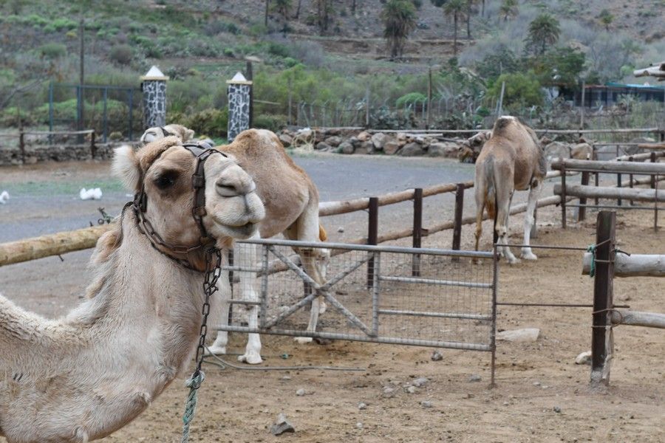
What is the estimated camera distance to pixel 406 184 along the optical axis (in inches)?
843

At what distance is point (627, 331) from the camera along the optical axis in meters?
8.44

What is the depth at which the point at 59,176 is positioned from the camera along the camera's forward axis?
891 inches

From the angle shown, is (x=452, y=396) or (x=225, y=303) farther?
(x=452, y=396)

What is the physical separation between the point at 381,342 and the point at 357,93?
3862cm

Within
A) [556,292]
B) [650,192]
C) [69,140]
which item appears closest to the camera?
[556,292]

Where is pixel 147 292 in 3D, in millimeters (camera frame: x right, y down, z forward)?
(-603, 230, 3041)

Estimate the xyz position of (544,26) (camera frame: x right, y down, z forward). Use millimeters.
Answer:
(13414, -12384, 59188)

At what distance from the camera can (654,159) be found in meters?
17.9

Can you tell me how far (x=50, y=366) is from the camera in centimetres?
296

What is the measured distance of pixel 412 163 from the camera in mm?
28234

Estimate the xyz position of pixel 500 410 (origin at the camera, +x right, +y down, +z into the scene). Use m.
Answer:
(1.11, 1.25, 6.16)

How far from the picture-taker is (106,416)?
2932mm

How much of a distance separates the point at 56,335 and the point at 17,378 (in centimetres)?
18

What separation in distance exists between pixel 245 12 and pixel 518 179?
65728 mm

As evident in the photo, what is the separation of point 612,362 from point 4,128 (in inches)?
1217

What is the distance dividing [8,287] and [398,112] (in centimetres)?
2892

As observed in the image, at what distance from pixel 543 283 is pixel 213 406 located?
227 inches

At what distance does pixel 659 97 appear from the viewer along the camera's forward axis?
44469mm

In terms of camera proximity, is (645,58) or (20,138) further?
(645,58)

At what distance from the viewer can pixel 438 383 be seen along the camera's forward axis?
686cm

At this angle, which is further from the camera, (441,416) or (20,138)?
(20,138)

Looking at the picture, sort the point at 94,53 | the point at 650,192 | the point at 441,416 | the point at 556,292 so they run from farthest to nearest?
the point at 94,53, the point at 650,192, the point at 556,292, the point at 441,416
